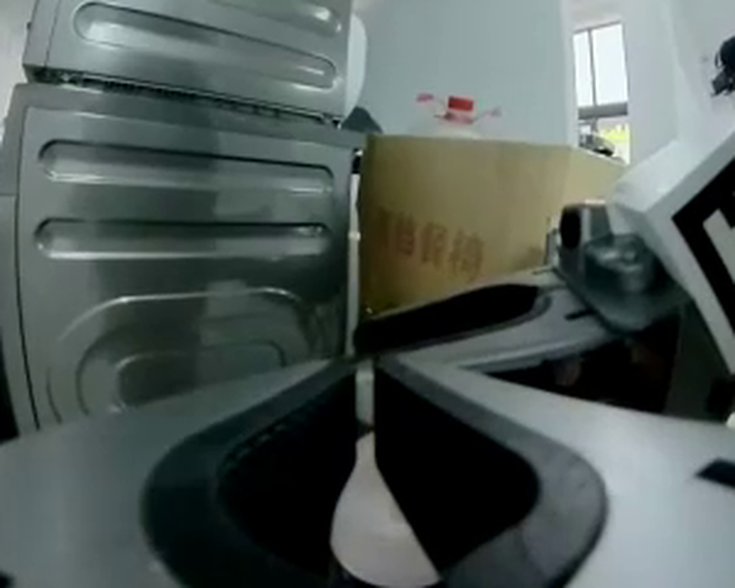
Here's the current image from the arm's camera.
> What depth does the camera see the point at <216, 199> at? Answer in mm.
465 mm.
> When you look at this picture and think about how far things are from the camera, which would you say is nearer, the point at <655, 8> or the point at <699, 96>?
The point at <655, 8>.
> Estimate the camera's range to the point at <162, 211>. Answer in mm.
427 mm.
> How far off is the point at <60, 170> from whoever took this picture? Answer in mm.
338 mm.
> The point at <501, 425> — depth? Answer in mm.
74 mm.
